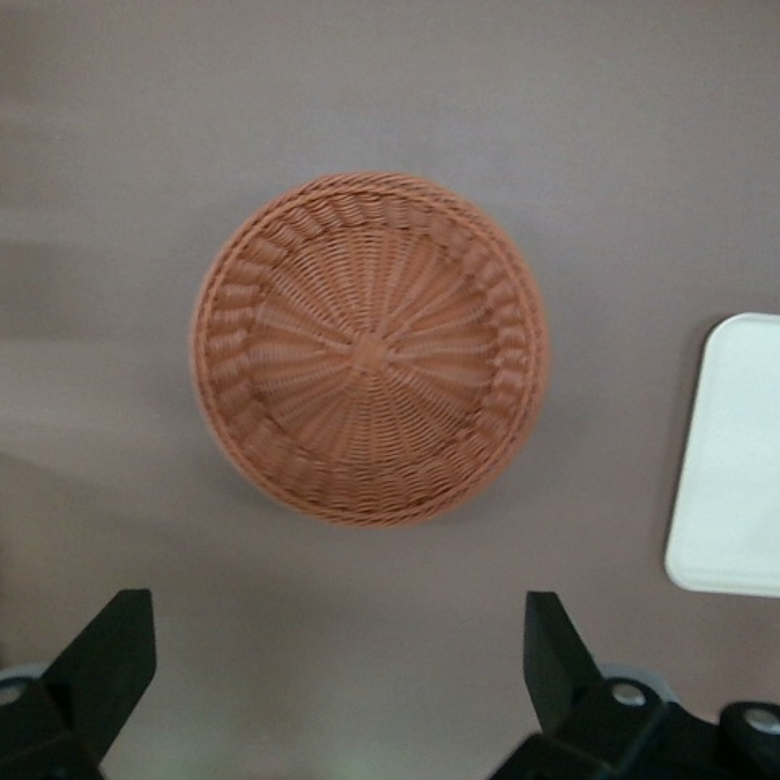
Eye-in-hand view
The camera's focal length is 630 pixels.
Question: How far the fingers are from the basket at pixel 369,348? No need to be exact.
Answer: 40 cm away.

